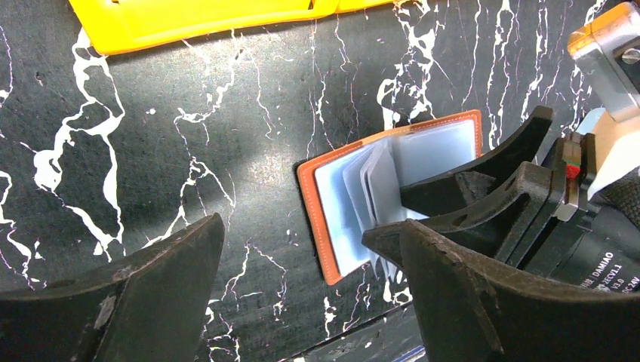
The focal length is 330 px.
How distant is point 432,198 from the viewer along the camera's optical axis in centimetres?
25.3

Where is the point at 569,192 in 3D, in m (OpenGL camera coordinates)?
(0.111, -0.004, -0.140)

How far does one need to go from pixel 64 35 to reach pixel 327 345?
0.937 ft

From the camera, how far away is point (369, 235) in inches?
8.85

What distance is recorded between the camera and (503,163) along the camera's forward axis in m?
0.213

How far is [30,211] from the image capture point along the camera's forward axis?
162 mm

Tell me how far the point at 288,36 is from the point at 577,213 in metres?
0.178

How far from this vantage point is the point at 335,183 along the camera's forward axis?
0.241 meters

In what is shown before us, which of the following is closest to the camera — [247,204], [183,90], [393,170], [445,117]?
[183,90]

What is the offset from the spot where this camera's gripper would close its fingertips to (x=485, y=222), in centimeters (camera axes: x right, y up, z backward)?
(8.5, -0.1, -0.6)

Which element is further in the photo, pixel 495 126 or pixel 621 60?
pixel 495 126

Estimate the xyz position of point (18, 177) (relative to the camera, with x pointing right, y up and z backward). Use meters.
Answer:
(-0.144, 0.003, -0.157)

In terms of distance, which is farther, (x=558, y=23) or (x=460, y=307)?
(x=558, y=23)

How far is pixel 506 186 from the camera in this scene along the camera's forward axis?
6.07 inches

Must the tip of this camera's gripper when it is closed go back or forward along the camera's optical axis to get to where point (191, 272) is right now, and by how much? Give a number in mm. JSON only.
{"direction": "back", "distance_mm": 37}

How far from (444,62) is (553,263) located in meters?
0.179

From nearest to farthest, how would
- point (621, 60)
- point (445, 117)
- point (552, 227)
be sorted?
point (621, 60) → point (552, 227) → point (445, 117)

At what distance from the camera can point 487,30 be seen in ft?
0.931

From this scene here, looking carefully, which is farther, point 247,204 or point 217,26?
point 247,204

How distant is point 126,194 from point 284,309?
0.144m

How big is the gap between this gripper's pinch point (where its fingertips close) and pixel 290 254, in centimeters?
10.3

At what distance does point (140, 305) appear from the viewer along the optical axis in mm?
79

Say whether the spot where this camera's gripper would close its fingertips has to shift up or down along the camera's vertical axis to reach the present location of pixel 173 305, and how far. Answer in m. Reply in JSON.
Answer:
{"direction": "down", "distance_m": 0.019}

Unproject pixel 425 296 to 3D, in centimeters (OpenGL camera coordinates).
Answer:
(3.9, -4.0, -11.5)

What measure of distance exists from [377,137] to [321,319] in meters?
0.159

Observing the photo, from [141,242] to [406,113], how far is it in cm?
21.1

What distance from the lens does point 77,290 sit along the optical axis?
65mm
